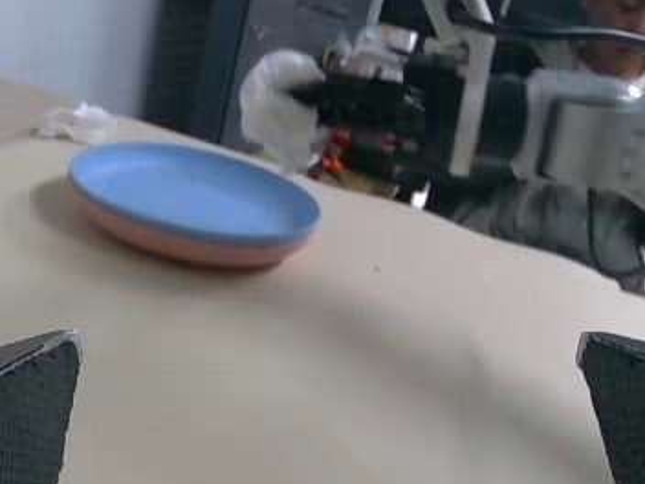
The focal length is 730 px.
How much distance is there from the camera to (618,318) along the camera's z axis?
24.58 inches

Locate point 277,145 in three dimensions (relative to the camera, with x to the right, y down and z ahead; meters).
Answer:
(-0.028, -0.058, 0.440)

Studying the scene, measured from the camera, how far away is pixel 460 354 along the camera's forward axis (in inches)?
18.39

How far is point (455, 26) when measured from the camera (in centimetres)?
40.5

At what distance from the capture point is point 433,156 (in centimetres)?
42.0

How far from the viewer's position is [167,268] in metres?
0.463

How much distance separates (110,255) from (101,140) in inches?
10.26

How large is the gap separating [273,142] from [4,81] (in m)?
0.490

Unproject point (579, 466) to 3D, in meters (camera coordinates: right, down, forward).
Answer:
(0.134, 0.118, 0.379)

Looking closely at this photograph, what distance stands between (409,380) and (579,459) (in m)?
0.098

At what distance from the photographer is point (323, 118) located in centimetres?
42.9

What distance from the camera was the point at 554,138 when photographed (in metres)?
0.407

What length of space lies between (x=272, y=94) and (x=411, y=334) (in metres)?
0.177

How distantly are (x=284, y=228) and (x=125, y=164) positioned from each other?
0.475ft

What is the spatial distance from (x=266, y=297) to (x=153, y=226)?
0.280ft

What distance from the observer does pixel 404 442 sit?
1.170ft

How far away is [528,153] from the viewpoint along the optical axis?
41.3 centimetres

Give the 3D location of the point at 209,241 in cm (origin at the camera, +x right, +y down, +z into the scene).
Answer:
(-7.2, 0.0, 45.7)
